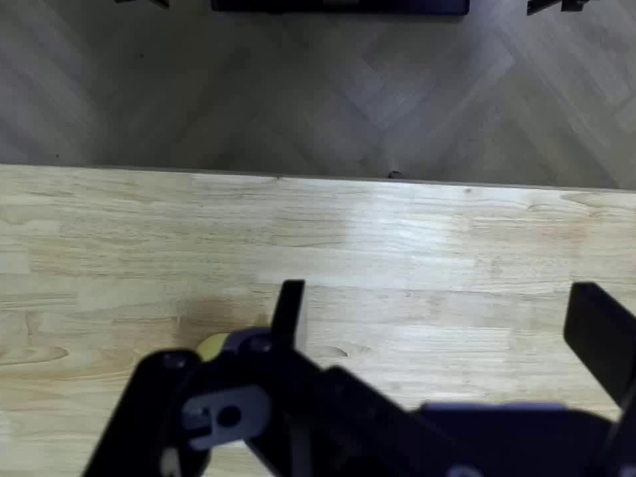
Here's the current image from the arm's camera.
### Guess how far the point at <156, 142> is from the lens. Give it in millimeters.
Approximately 1427mm

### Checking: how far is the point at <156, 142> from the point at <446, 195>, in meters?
Approximately 1.065m

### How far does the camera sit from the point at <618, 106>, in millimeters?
Approximately 1355mm

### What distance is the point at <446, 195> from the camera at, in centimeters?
Approximately 59.0cm

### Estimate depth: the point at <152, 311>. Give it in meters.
Approximately 0.646m

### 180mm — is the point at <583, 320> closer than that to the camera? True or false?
True

